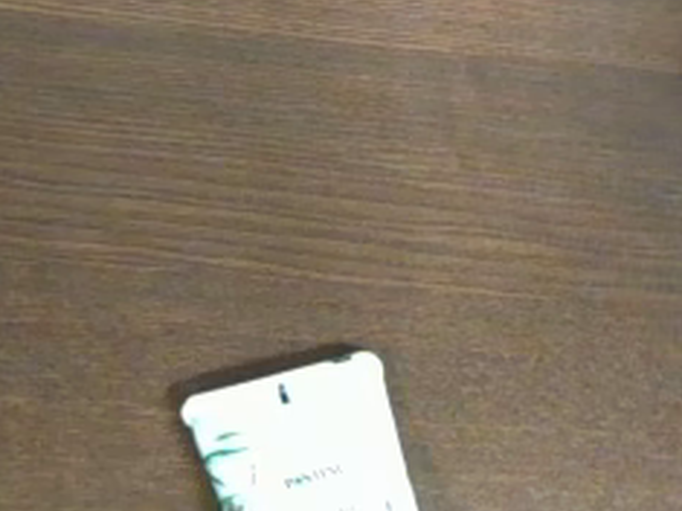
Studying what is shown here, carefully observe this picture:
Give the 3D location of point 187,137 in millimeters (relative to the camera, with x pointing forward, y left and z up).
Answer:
(381, 63, 47)

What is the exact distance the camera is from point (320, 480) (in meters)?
0.33

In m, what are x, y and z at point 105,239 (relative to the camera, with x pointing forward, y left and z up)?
(0.361, 0.092, 0.006)

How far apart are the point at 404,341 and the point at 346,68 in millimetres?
118

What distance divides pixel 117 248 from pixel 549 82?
0.652ft

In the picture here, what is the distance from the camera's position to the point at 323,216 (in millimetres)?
383

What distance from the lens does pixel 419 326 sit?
0.38 m

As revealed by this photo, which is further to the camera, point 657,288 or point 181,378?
point 657,288

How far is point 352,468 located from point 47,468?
0.11 m

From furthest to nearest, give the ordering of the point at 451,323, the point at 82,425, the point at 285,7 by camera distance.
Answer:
the point at 285,7 > the point at 451,323 > the point at 82,425

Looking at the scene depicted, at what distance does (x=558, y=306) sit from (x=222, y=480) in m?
0.16

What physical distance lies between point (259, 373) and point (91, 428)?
0.219 ft

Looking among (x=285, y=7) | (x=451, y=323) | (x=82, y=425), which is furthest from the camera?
(x=285, y=7)

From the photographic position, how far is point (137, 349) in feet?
1.15

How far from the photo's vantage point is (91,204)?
36.4 cm

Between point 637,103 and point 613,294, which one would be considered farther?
point 637,103

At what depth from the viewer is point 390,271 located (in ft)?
1.25

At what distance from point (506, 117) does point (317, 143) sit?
82 mm

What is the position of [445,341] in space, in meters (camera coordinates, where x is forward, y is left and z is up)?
(0.378, -0.040, -0.034)

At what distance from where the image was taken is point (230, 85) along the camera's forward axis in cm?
39.2

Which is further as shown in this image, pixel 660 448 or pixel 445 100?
pixel 445 100

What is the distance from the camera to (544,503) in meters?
0.37

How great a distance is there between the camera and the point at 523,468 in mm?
369
